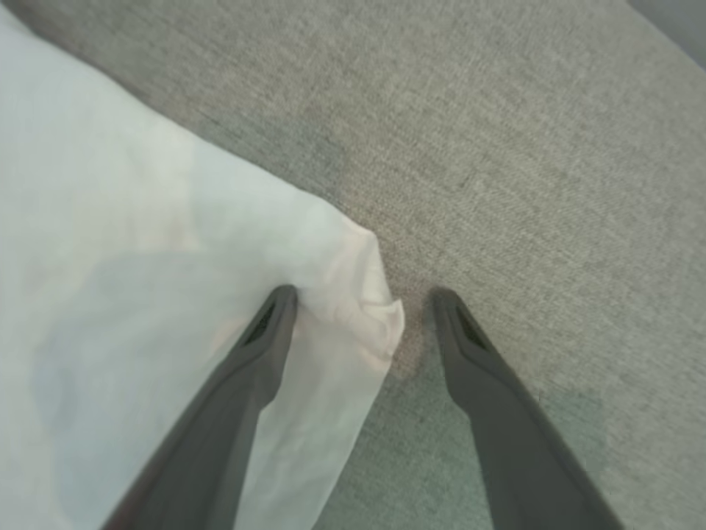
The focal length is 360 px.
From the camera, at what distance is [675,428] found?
4.15 inches

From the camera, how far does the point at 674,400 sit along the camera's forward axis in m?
0.10

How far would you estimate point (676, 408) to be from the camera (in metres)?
0.10

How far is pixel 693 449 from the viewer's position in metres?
0.11

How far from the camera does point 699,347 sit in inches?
4.16

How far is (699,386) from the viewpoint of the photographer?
0.10 m

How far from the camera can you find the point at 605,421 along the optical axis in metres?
0.10
